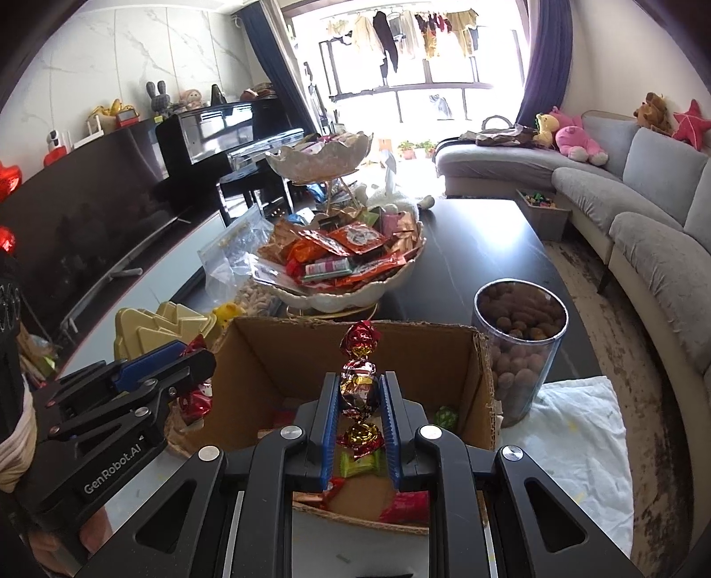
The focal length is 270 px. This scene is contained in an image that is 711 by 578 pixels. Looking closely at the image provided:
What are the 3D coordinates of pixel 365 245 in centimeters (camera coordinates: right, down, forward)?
(0.9, -9.4, 41.8)

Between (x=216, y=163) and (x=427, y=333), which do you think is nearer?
(x=427, y=333)

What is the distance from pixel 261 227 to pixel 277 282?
21.3cm

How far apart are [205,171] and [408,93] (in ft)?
10.432

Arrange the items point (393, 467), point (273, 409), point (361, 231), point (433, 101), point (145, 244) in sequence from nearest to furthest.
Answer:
point (393, 467)
point (273, 409)
point (361, 231)
point (145, 244)
point (433, 101)

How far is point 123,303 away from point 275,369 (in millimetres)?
1080

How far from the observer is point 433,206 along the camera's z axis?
0.777 metres

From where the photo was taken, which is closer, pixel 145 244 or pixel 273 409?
pixel 273 409

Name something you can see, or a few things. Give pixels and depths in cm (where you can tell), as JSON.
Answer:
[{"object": "foil twist candy", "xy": [357, 391], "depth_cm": 10.5}, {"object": "white cloth", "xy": [582, 426]}, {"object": "box", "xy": [283, 356], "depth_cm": 27.3}]

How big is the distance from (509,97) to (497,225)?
11.270ft

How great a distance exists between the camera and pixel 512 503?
0.043 m

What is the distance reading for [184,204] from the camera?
1.439 m

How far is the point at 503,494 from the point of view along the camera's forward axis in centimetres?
4.9

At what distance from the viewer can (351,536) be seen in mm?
202

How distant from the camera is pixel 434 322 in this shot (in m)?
0.415

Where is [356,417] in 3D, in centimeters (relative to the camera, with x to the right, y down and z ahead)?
(-0.1, 4.5, 10.5)

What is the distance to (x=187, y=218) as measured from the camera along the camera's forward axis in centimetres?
141.7

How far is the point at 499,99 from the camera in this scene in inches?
98.28
